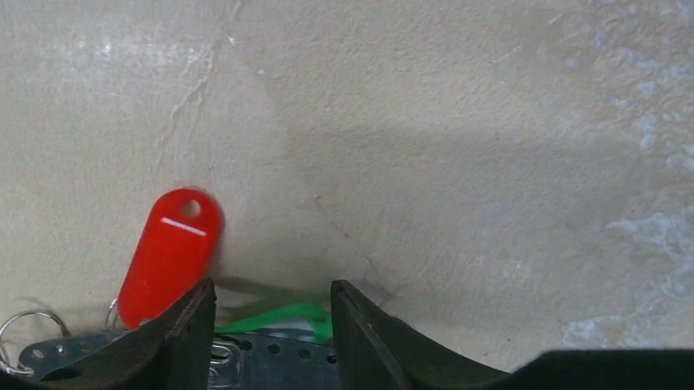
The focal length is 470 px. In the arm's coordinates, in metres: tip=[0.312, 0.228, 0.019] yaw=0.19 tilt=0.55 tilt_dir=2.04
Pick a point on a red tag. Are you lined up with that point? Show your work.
Red tag: at (180, 235)
Going straight down, the gripper lands at: (276, 276)
Error right in the image: about -0.030 m
Error up in the image: about 0.015 m
Image right, in the arm's axes = (cos(yaw), sin(yaw)) = (cos(0.19), sin(0.19)) = (0.982, 0.189)
Image up, in the arm's axes = (-sin(yaw), cos(yaw)) = (-0.189, 0.982)
Move = error right * image right + error up * image up = -0.030 * (0.982, 0.189) + 0.015 * (-0.189, 0.982) = (-0.032, 0.009) m
Goal = tip + move = (0.312, 0.228) + (-0.032, 0.009) = (0.280, 0.237) m
Length of the move = sqrt((-0.032)^2 + 0.009^2) = 0.033 m
Lined up (within 0.02 m)? 0.033 >= 0.02, so no
